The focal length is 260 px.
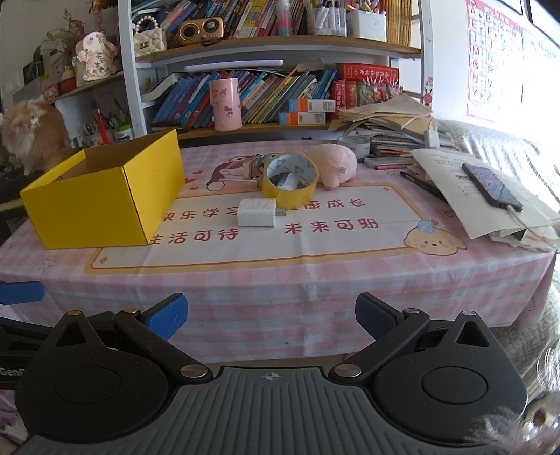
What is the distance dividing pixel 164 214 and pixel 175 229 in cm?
5.2

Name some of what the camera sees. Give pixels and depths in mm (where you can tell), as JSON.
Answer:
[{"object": "white bookshelf", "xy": [273, 46], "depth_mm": 685}, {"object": "alphabet poster", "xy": [490, 60]}]

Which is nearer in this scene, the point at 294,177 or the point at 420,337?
the point at 420,337

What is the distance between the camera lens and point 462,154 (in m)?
0.477

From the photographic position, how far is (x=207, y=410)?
0.042m

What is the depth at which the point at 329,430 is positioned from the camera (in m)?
0.037

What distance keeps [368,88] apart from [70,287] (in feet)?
2.935

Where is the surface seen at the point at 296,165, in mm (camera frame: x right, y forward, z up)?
(43, 422, 110)

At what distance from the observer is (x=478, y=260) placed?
0.268 meters

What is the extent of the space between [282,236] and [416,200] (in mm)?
259

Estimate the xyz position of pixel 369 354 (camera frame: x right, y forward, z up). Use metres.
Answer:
(0.027, 0.062, -0.033)

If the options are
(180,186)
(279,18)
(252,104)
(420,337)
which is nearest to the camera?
(420,337)

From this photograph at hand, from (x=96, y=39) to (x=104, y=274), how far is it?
799 mm

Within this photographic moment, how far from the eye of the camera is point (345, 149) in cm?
42.5

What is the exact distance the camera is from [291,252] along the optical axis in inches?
12.24

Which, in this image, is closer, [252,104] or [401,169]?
[401,169]

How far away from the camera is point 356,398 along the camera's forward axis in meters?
0.045

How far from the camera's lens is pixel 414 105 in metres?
0.600
